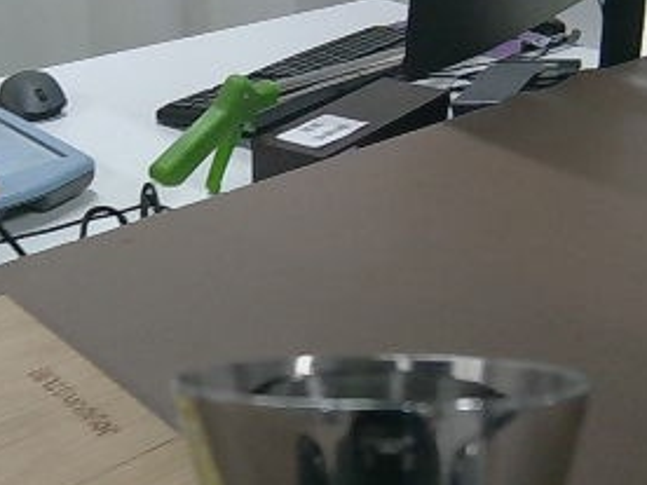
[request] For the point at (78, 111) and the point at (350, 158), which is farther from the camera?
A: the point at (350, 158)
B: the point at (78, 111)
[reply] B: the point at (78, 111)
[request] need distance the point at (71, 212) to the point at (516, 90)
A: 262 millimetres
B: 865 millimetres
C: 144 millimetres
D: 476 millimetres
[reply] D: 476 millimetres
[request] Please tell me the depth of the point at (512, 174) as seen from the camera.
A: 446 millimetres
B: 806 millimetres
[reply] B: 806 millimetres
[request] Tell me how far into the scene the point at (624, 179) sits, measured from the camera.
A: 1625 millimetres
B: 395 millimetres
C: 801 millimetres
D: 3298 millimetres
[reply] C: 801 millimetres
